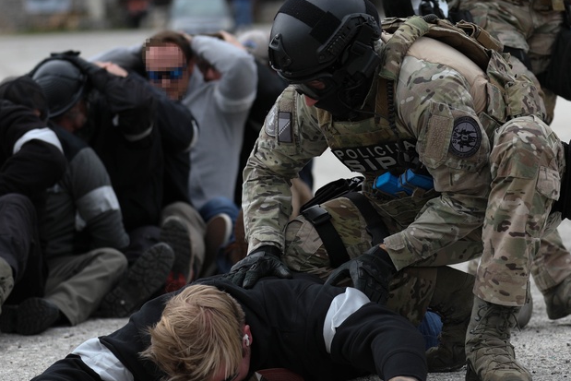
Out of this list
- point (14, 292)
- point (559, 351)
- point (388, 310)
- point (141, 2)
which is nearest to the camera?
point (388, 310)

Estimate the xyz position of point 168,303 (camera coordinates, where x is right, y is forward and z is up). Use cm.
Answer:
(-37, 385, -35)

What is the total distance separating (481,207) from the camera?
4.10 m

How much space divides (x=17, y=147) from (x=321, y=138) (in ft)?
6.12

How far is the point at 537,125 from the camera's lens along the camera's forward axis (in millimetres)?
4024

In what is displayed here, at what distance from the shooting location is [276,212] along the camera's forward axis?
4330mm

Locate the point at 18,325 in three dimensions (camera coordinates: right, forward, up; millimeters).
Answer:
(-1186, 5465, -599)

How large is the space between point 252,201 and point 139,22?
40.6m

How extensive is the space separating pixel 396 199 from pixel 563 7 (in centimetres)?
156

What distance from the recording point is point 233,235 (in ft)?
21.2

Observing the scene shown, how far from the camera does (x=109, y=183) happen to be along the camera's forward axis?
6.04 metres

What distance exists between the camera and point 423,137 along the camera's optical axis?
3.96 metres

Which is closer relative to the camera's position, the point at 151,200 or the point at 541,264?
the point at 541,264

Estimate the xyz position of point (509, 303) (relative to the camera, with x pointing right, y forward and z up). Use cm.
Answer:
(72, 398, -36)

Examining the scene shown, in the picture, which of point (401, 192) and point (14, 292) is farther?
point (14, 292)

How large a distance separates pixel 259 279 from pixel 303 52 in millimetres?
763

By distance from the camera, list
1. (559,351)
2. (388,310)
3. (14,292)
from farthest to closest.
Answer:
(14,292) > (559,351) > (388,310)

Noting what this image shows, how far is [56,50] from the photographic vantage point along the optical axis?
102 ft

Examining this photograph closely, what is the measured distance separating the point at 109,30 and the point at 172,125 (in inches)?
1473

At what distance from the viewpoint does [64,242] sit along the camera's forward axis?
20.0 ft

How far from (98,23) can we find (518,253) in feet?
141

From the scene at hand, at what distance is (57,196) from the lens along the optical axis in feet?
19.8

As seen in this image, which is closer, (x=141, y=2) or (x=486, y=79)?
(x=486, y=79)
